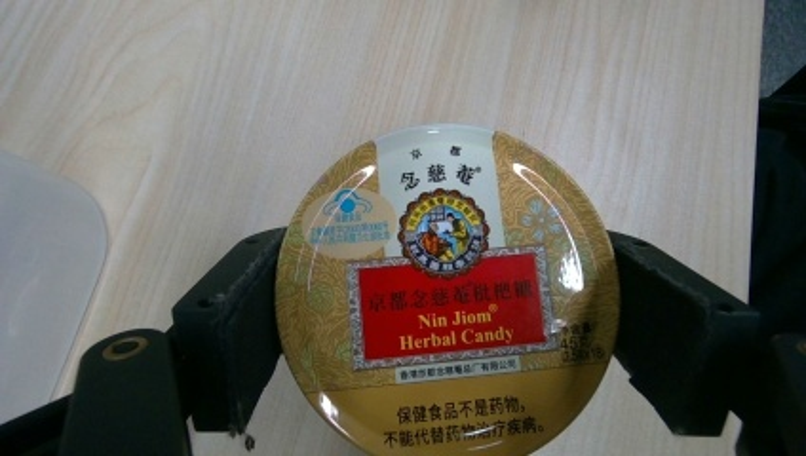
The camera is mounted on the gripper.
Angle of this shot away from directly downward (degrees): 12
